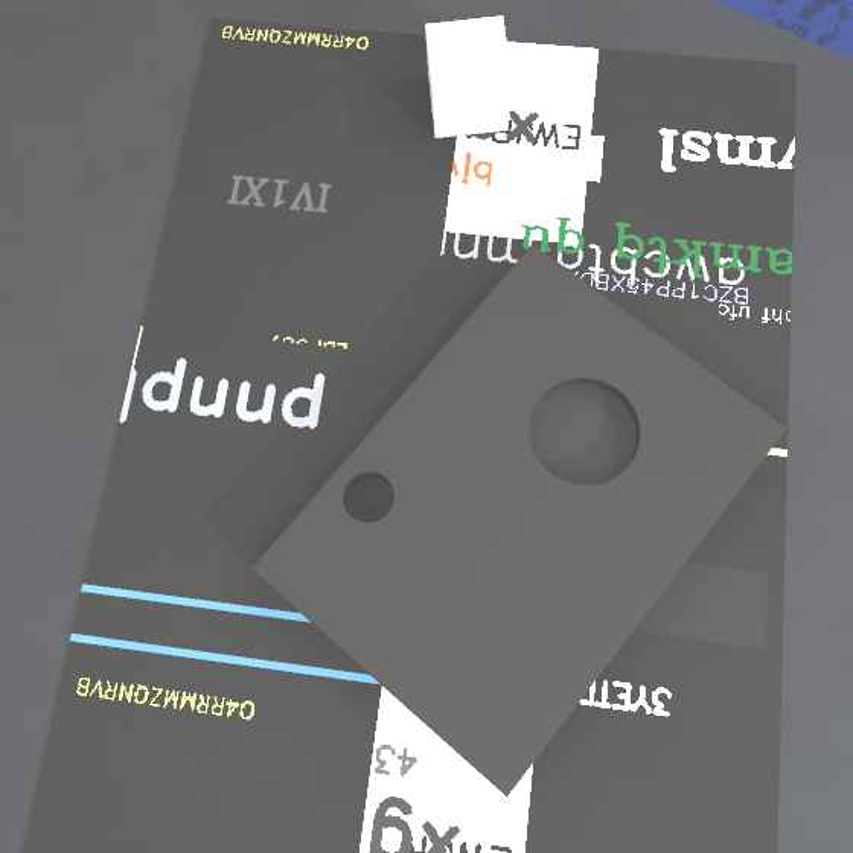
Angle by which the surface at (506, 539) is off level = 0°
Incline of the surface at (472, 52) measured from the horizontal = 0°
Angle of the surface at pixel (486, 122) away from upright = 0°
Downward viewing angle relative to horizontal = 76°
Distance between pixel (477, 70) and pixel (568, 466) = 7 inches
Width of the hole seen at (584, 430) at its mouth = 2 inches
